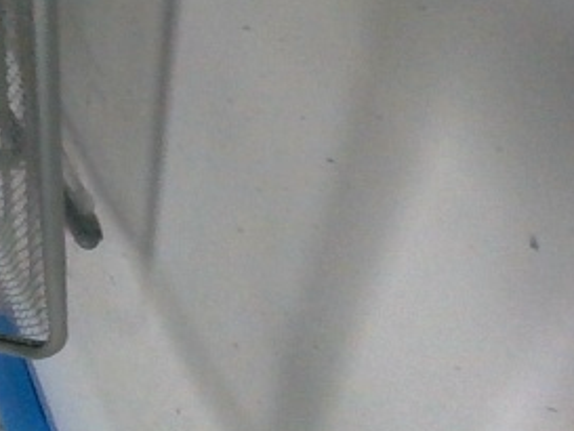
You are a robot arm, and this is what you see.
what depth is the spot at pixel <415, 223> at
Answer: Maybe 15.5 centimeters.
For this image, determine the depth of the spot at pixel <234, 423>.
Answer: That's 25.7 centimeters.
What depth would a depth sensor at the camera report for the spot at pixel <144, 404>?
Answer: 33.5 centimeters or so.
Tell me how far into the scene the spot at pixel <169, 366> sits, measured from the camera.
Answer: I'd estimate 29.6 centimeters.
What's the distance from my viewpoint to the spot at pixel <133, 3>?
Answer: Somewhere near 24.1 centimeters.
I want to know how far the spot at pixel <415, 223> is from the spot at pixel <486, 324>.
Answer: It comes to 2.2 centimeters.
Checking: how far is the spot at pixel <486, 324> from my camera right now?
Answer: 14.7 centimeters.
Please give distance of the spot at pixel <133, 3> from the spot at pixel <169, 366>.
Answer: My estimate is 12.8 centimeters.
